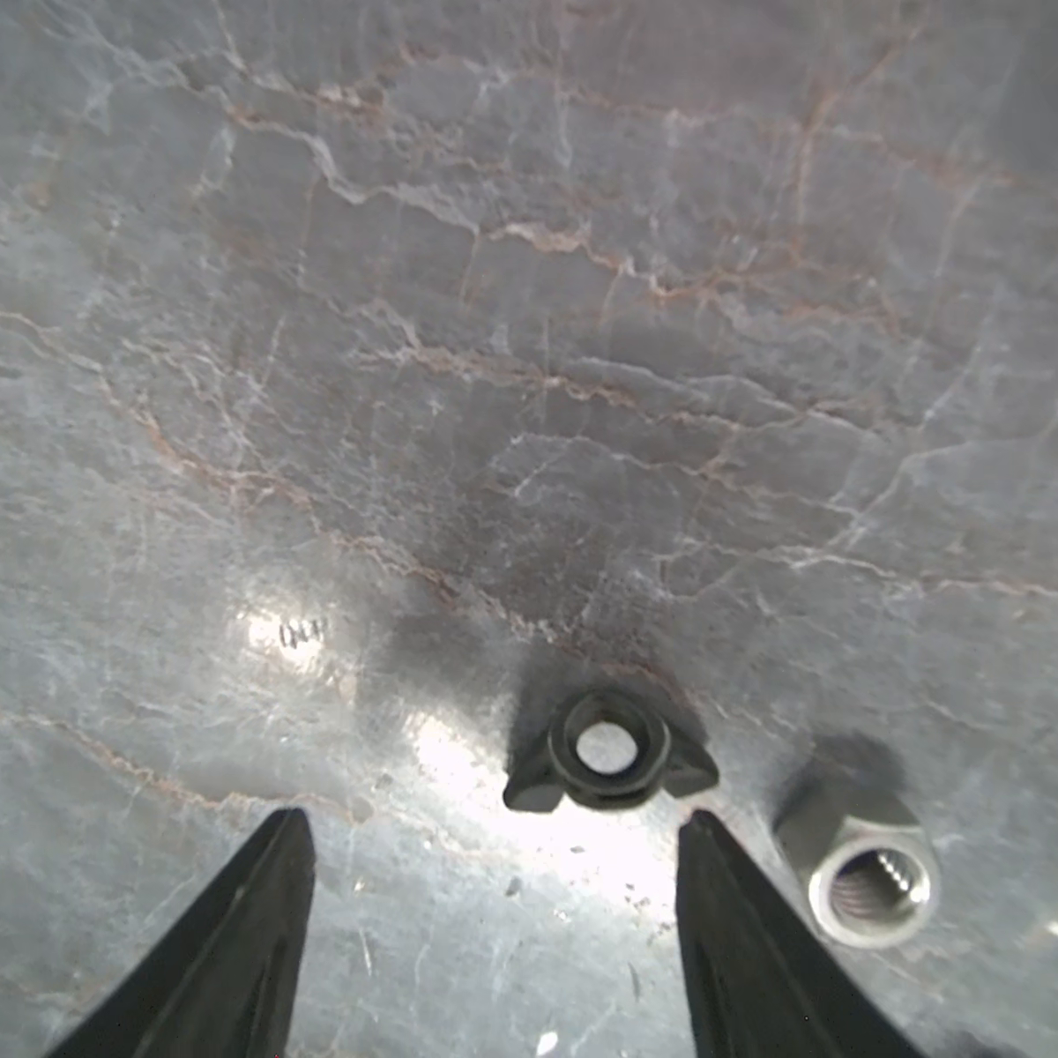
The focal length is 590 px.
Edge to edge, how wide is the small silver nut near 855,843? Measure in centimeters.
around 2.3 centimeters
